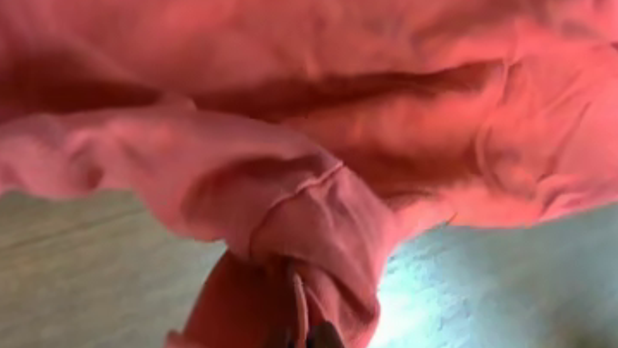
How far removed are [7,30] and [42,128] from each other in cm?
3.8

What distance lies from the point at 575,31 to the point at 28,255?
11.95 inches

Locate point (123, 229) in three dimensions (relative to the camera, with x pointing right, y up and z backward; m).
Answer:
(-0.074, -0.022, -0.223)

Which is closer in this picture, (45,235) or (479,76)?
(45,235)

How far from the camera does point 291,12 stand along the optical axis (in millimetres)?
246

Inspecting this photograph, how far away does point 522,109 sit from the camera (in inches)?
12.61

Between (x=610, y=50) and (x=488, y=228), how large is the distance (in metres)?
0.136

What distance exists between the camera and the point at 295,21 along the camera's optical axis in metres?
0.247

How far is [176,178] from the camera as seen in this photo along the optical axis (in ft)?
0.669

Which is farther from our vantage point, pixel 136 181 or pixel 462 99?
pixel 462 99

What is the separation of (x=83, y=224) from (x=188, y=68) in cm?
7.4

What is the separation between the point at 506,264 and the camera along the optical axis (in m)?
0.347

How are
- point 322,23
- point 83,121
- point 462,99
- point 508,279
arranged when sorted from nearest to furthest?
point 83,121 < point 322,23 < point 462,99 < point 508,279

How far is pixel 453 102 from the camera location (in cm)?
28.8

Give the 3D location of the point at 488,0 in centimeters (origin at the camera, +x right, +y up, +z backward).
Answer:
(9.5, 9.2, -29.3)

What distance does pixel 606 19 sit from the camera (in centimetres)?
33.0

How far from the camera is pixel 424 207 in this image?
0.287 metres

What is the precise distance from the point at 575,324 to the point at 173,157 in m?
0.325

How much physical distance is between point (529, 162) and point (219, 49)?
199mm

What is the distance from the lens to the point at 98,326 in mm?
225

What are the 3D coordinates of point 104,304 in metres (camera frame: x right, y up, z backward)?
(-0.082, -0.052, -0.224)

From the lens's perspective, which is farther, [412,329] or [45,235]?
[412,329]

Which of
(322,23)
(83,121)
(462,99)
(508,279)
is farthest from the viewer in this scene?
(508,279)
